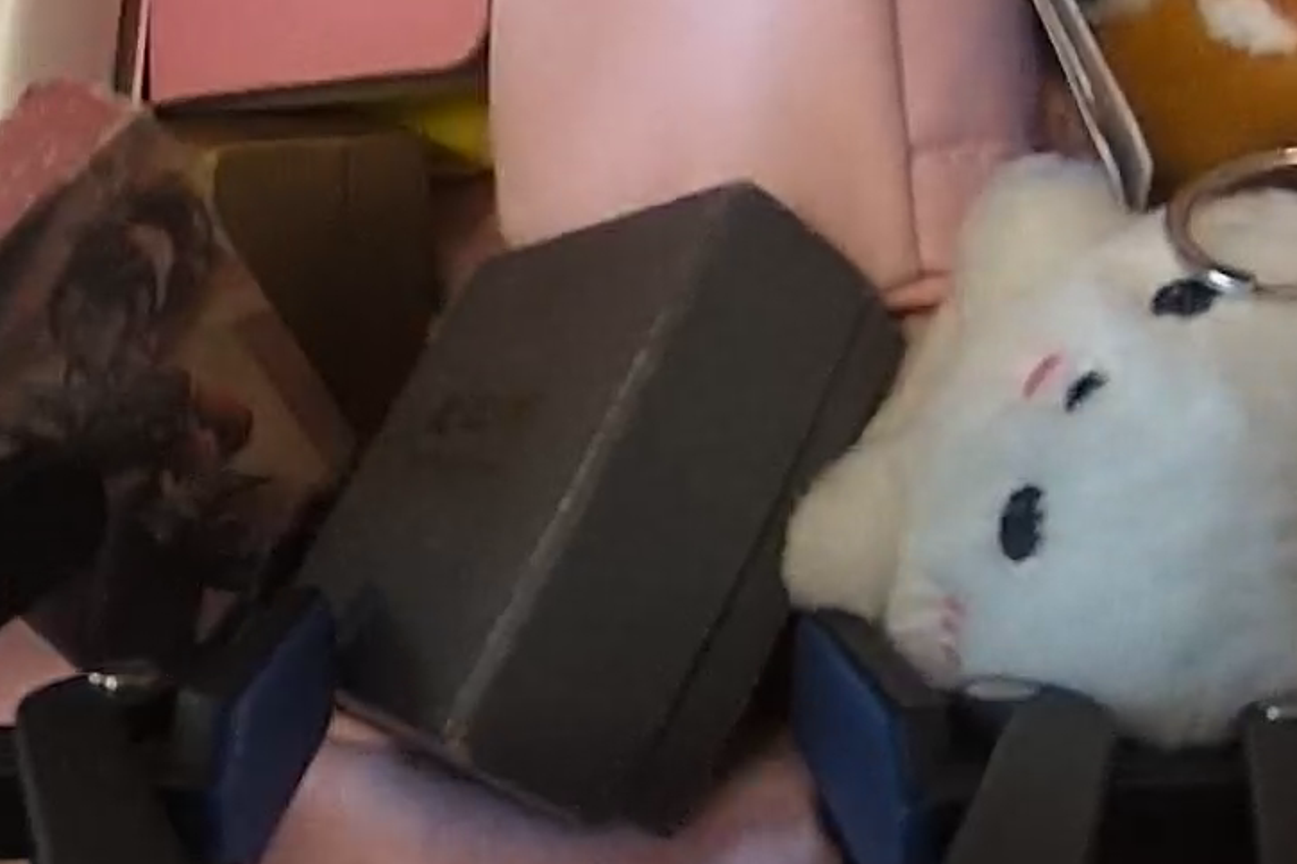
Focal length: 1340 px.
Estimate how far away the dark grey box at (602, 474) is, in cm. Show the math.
Physical span ~ 7.0 cm
Endpoints: (465, 768), (738, 187)
Span in pixels = sqrt((738 - 465)**2 + (768 - 187)**2) = 642 px
Depth = focal length * physical span / span in pixels = 1340 * 7.0 / 642 = 14.6 cm
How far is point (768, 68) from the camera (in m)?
0.167
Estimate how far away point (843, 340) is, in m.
0.153
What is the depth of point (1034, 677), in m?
0.109
